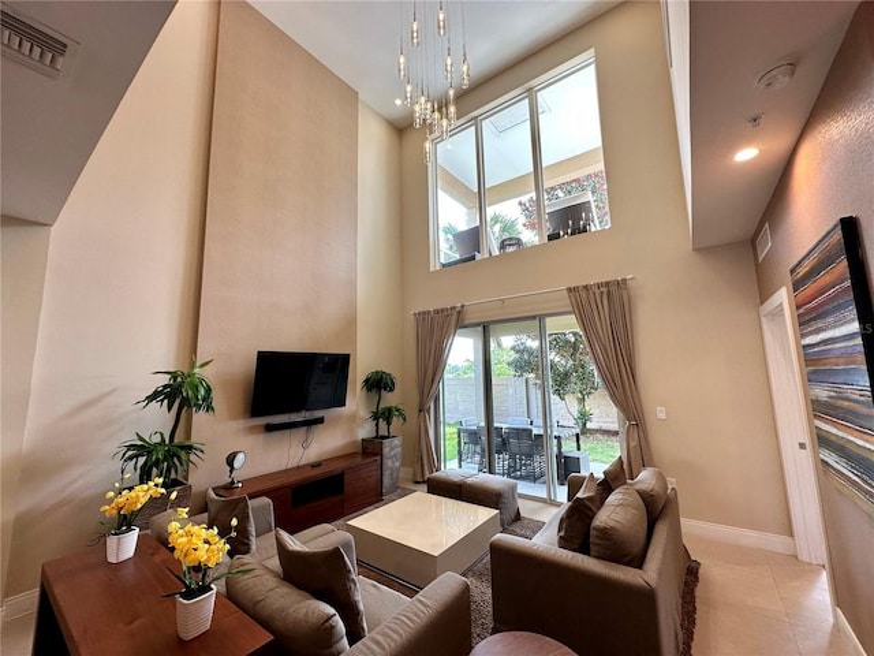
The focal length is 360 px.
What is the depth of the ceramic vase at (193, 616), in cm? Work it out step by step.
Edges: (214, 586), (181, 639)
True span ≈ 22.3 cm
Span in pixels = √((214 - 181)² + (639 - 586)²) = 62 px
Depth = focal length × true span / span in pixels = 360 × 22.3 / 62 = 129.5 cm
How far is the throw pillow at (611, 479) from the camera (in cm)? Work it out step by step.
Edges: (620, 455), (602, 503)
True span ≈ 37.2 cm
Span in pixels = √((620 - 602)² + (503 - 455)²) = 51 px
Depth = focal length × true span / span in pixels = 360 × 37.2 / 51 = 262.6 cm
